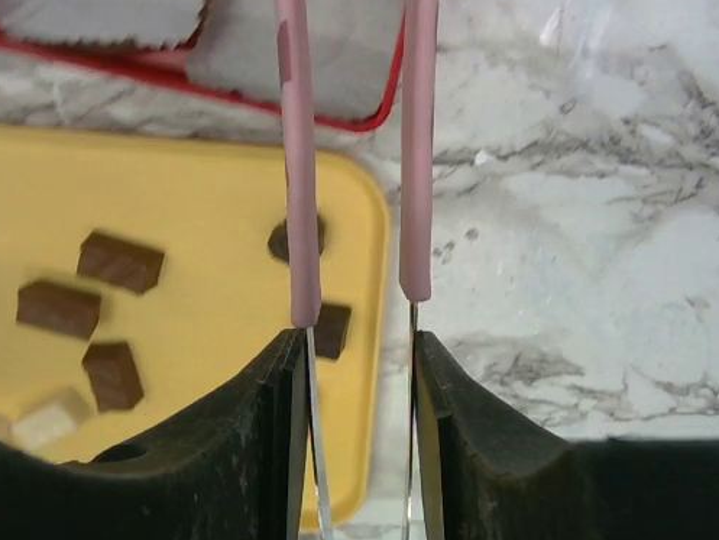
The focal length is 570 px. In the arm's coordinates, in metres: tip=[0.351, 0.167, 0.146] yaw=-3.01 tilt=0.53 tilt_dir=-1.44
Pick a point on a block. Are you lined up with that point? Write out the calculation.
Block: at (64, 410)
Where the gripper would land: (371, 220)
Error right in the picture ≈ -0.166 m
Error up in the picture ≈ -0.098 m
Picture right, in the arm's axes = (cos(yaw), sin(yaw)) = (cos(-3.01), sin(-3.01)) = (-0.991, -0.131)
Picture up, in the arm's axes = (-sin(yaw), cos(yaw)) = (0.131, -0.991)
Move = error right × picture right + error up × picture up = -0.166 × (-0.991, -0.131) + (-0.098) × (0.131, -0.991) = (0.152, 0.119) m
Goal = tip + move = (0.351, 0.167) + (0.152, 0.119) = (0.503, 0.286) m
Distance to move = √(0.152² + 0.119²) = 0.193 m
Lined up (within 0.02 m)? 0.193 ≥ 0.02, so no
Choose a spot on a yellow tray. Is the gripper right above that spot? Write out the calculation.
Yellow tray: at (35, 188)
Where the gripper would land: (371, 220)
Error right in the picture ≈ -0.160 m
Error up in the picture ≈ 0.018 m
Picture right, in the arm's axes = (cos(yaw), sin(yaw)) = (cos(-3.01), sin(-3.01)) = (-0.991, -0.131)
Picture up, in the arm's axes = (-sin(yaw), cos(yaw)) = (0.131, -0.991)
Move = error right × picture right + error up × picture up = -0.160 × (-0.991, -0.131) + 0.018 × (0.131, -0.991) = (0.161, 0.003) m
Goal = tip + move = (0.351, 0.167) + (0.161, 0.003) = (0.512, 0.170) m
Distance to move = √(0.161² + 0.003²) = 0.161 m
Lined up (within 0.02 m)? 0.161 ≥ 0.02, so no
